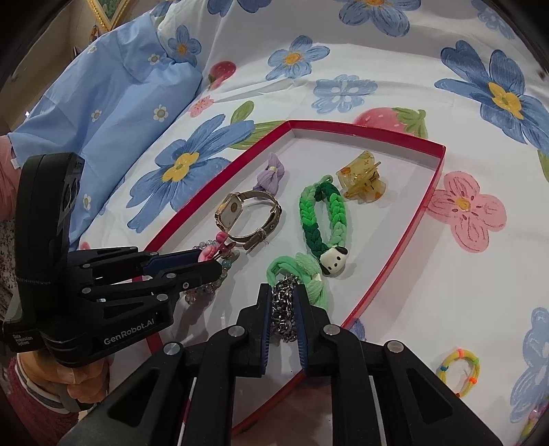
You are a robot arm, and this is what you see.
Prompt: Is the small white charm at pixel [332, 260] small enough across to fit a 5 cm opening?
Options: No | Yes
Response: Yes

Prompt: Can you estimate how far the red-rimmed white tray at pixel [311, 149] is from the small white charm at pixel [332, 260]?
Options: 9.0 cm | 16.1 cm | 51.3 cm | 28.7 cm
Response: 16.1 cm

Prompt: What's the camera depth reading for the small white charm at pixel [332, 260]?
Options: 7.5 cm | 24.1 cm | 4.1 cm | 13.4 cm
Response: 13.4 cm

